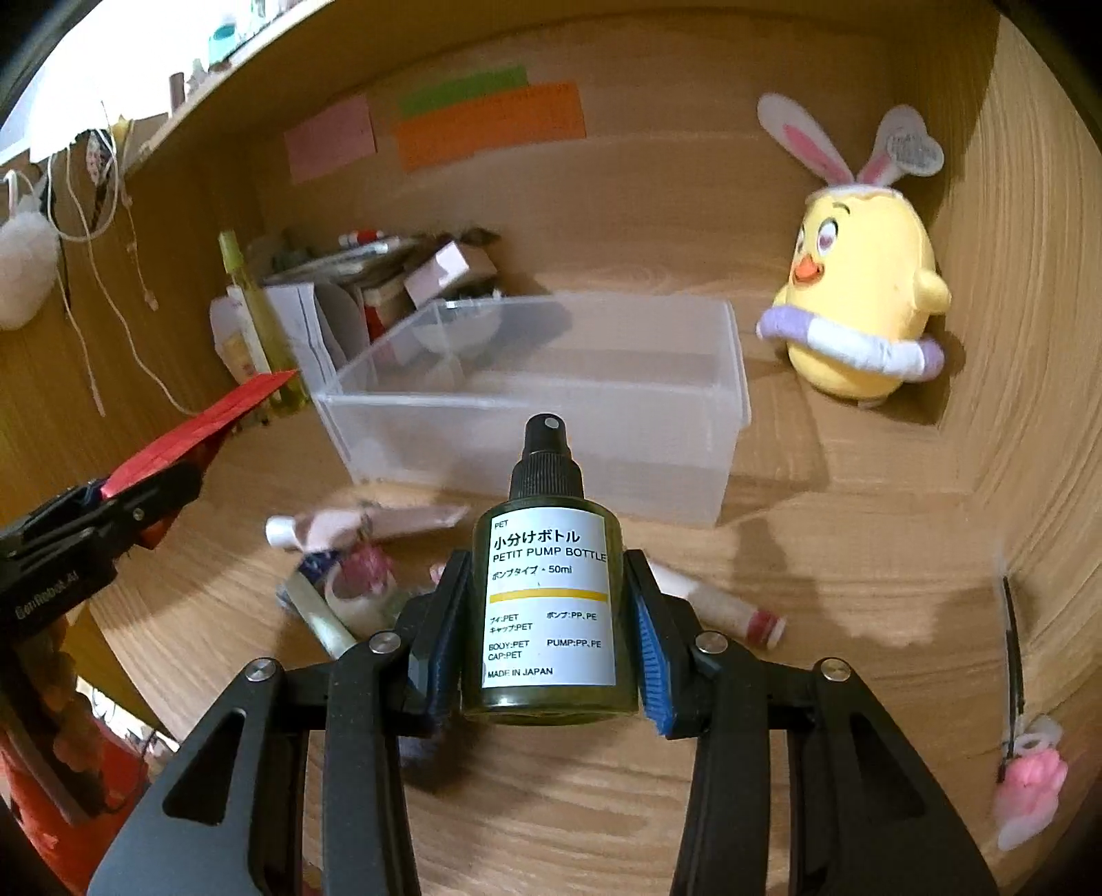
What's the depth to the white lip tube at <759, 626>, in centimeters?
15.6 centimeters

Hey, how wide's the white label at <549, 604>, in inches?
1.0 inches

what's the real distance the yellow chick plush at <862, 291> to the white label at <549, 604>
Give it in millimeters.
290 millimeters

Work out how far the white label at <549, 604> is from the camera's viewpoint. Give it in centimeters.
8.4 centimeters

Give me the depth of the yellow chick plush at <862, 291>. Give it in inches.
8.4 inches

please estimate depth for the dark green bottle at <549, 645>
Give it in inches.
3.1 inches

